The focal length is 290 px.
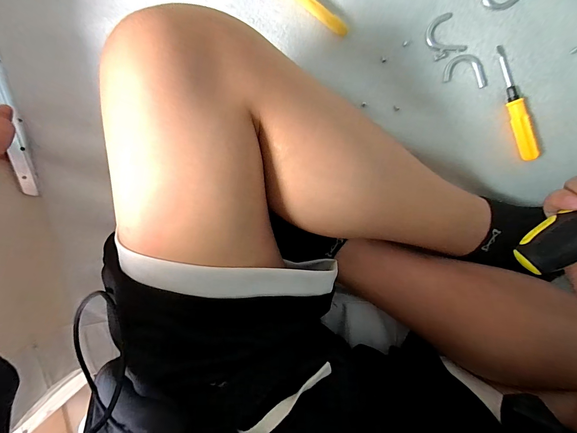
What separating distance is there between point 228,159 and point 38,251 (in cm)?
37.5

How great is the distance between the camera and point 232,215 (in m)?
0.22

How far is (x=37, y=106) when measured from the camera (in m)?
0.39

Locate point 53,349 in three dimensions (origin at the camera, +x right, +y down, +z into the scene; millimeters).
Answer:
(-338, 192, 410)

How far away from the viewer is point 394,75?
33.2 centimetres

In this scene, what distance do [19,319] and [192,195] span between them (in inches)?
14.37

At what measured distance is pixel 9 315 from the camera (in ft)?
1.20

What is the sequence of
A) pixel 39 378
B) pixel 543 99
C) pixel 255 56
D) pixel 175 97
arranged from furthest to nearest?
pixel 39 378, pixel 543 99, pixel 255 56, pixel 175 97

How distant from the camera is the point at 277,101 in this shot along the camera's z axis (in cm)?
20.8

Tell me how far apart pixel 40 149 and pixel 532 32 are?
2.065ft

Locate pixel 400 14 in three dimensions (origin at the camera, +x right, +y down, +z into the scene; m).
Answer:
(0.126, -0.226, 0.321)

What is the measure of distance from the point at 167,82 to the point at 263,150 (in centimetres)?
8.0

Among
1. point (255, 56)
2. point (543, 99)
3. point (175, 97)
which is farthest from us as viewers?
point (543, 99)

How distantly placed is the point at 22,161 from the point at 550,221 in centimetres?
58.3

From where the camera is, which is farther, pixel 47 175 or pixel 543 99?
pixel 47 175

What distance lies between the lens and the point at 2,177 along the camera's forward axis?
366mm

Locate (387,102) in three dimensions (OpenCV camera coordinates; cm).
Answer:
(11.7, -13.5, 33.6)

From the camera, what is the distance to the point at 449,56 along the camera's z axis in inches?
12.82

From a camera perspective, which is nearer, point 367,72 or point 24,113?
point 367,72

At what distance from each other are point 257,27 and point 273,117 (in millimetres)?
200

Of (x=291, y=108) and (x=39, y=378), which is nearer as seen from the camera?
(x=291, y=108)

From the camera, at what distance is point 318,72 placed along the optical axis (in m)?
0.34

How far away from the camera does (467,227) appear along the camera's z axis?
0.959 ft
